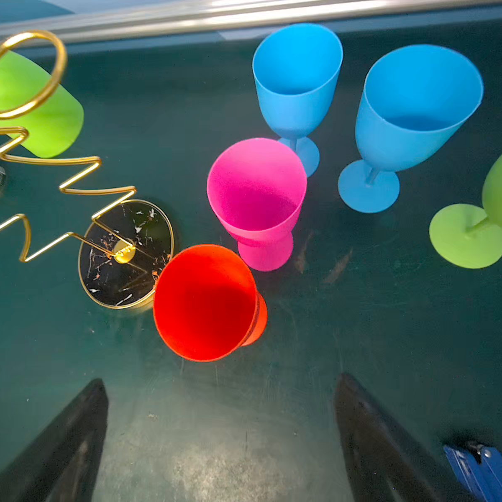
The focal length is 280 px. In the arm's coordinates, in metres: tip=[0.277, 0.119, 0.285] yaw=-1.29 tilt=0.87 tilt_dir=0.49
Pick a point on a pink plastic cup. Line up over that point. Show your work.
Pink plastic cup: at (258, 176)
Going straight down, the gripper lands at: (266, 360)
Gap right in the picture ≈ 0.013 m (measured parallel to the ground, though from here the point appears left of the landing spot)
Gap up in the picture ≈ 0.163 m
Picture right, in the arm's axes = (cos(yaw), sin(yaw)) = (cos(-1.29), sin(-1.29)) = (0.277, -0.961)
Picture up, in the arm's axes = (-sin(yaw), cos(yaw)) = (0.961, 0.277)
Move = gap right × picture right + gap up × picture up = 0.013 × (0.277, -0.961) + 0.163 × (0.961, 0.277) = (0.160, 0.033) m
New position = tip + move = (0.277, 0.119) + (0.160, 0.033) = (0.437, 0.152) m
Length of the move = √(0.160² + 0.033²) = 0.163 m
Lined up already (within 0.02 m)? 0.163 ≥ 0.02, so no
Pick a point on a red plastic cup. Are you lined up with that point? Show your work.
Red plastic cup: at (208, 276)
Going straight down, the gripper lands at: (266, 360)
Gap right in the picture ≈ -0.043 m
Gap up in the picture ≈ 0.074 m
Picture right, in the arm's axes = (cos(yaw), sin(yaw)) = (cos(-1.29), sin(-1.29)) = (0.277, -0.961)
Picture up, in the arm's axes = (-sin(yaw), cos(yaw)) = (0.961, 0.277)
Move = gap right × picture right + gap up × picture up = -0.043 × (0.277, -0.961) + 0.074 × (0.961, 0.277) = (0.059, 0.062) m
New position = tip + move = (0.277, 0.119) + (0.059, 0.062) = (0.336, 0.181) m
Length of the move = √(0.059² + 0.062²) = 0.086 m
Lined up (within 0.02 m)? 0.086 ≥ 0.02, so no
